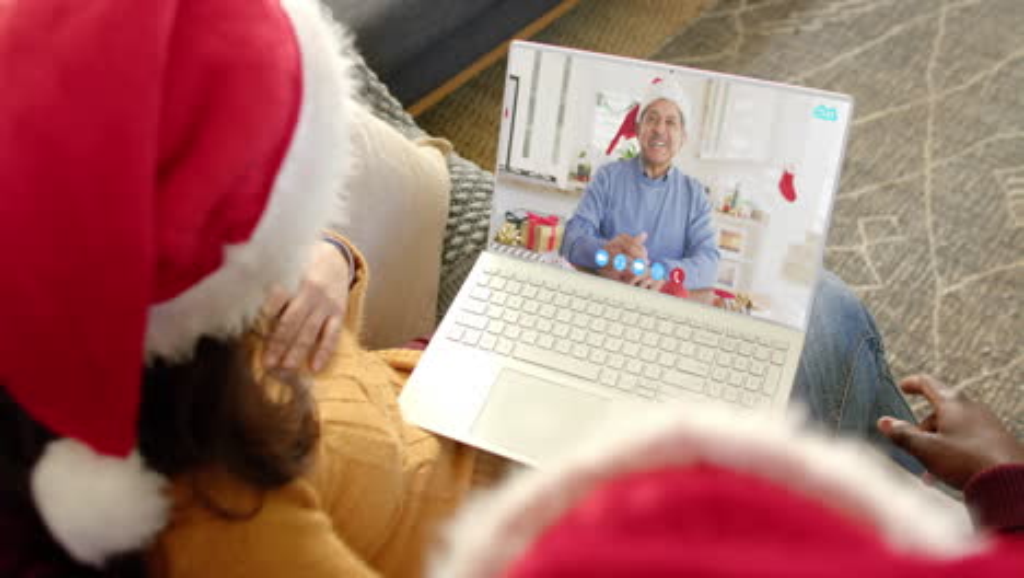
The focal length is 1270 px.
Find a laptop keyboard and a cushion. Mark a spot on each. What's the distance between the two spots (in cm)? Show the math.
Laptop keyboard: at (615, 342), depth ~ 131.9 cm
Cushion: at (397, 226), depth ~ 139.2 cm
Offset in the image plane ~ 26.4 cm
Depth offset = 139.2 - 131.9 = 7.3 cm
Total distance = sqrt(offset in the image plane**2 + depth offset**2) = sqrt(26.4**2 + 7.3**2) = 27.4 cm
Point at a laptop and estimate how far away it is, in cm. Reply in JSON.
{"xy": [633, 252], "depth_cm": 132.9}
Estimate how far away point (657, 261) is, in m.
1.324
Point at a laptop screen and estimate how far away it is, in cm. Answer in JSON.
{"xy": [670, 178], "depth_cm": 129.4}
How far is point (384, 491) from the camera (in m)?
1.148
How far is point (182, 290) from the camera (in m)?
0.927
